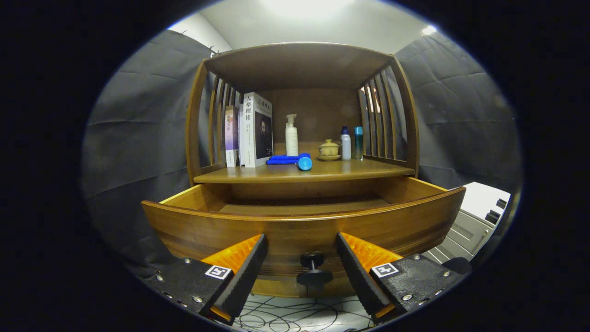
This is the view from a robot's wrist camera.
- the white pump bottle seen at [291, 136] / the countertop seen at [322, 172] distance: 25.5 cm.
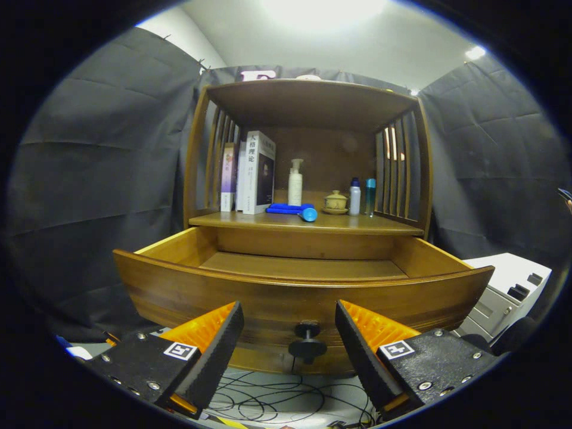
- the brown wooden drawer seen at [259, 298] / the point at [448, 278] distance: 18.9 cm.
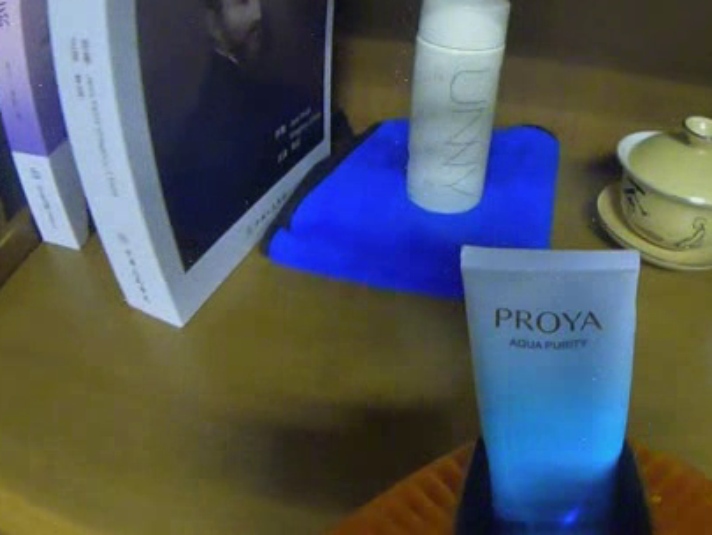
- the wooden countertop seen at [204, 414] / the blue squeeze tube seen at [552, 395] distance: 15.2 cm.
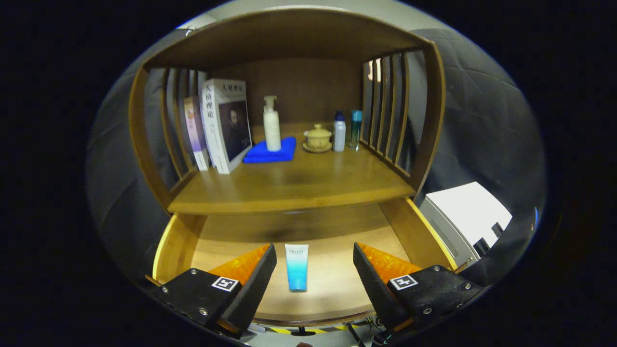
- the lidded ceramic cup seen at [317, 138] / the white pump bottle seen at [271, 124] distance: 13.6 cm.
